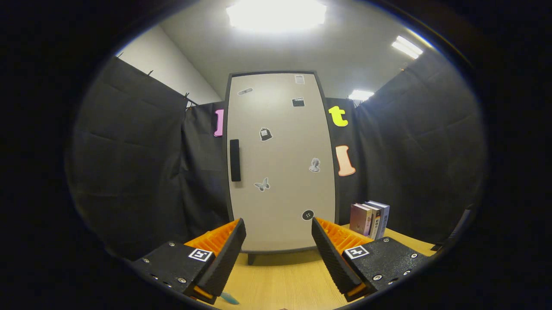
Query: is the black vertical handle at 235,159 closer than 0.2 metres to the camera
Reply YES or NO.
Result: NO.
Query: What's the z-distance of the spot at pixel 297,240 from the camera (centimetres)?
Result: 41 centimetres or so.
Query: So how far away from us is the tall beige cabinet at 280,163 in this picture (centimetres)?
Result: That's 43 centimetres.
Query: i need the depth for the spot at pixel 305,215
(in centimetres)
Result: 42 centimetres, roughly.
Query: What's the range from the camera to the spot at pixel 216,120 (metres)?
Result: Approximately 1.20 metres.
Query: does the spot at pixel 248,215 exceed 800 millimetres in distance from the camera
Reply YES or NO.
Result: NO.
